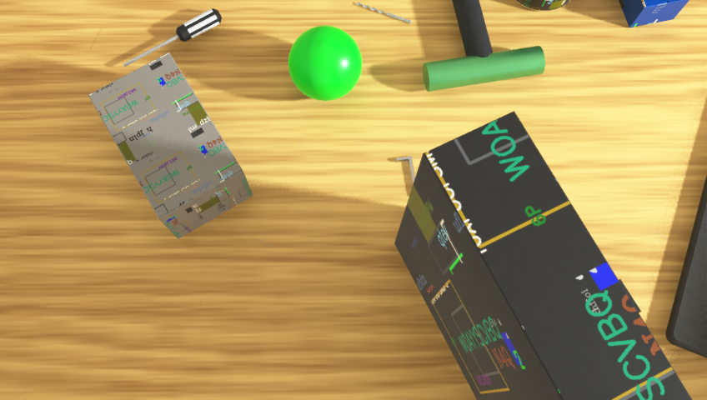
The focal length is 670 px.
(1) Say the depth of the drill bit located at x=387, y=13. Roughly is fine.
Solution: 659 millimeters
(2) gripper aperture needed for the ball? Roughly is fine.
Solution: 64 millimeters
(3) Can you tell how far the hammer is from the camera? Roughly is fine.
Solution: 622 millimeters
